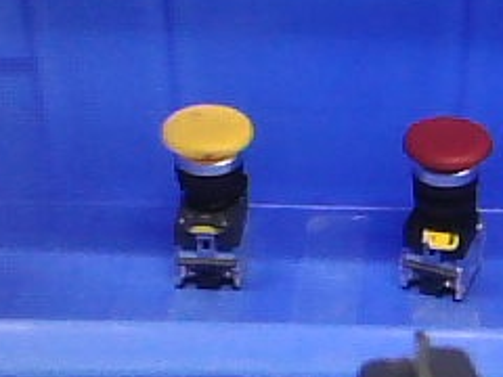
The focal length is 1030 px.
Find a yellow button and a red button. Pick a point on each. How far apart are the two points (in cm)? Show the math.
Yellow button: pixel (208, 132), depth: about 43.7 cm
Red button: pixel (441, 143), depth: about 43.9 cm
Offset across the image: about 9.9 cm
Depth offset = 43.9 - 43.7 = 0.2 cm
Distance = sqrt(offset across the image^2 + depth offset^2) = sqrt(9.9^2 + 0.2^2) = 9.9 cm
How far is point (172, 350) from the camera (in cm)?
18.2
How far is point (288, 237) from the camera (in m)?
0.506
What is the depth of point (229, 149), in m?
0.430
